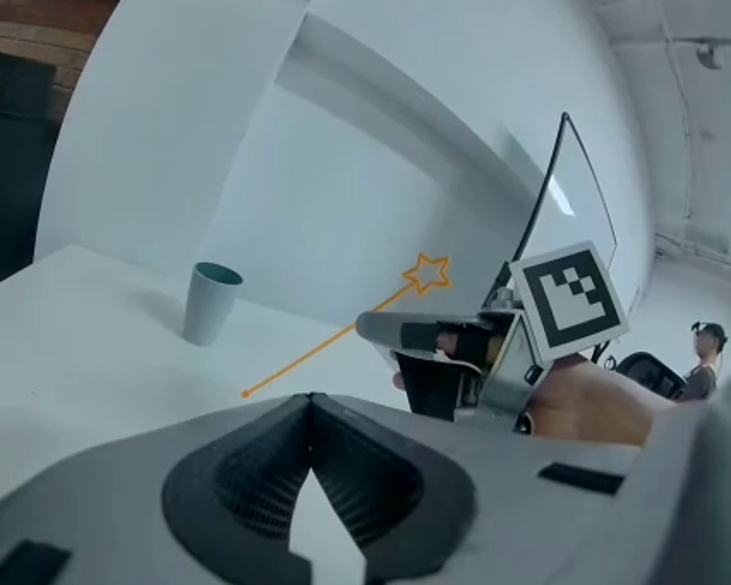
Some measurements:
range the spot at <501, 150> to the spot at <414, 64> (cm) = 42.8
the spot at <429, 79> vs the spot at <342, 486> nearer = spot at <342, 486>
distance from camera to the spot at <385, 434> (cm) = 7.7
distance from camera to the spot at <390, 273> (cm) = 96.7
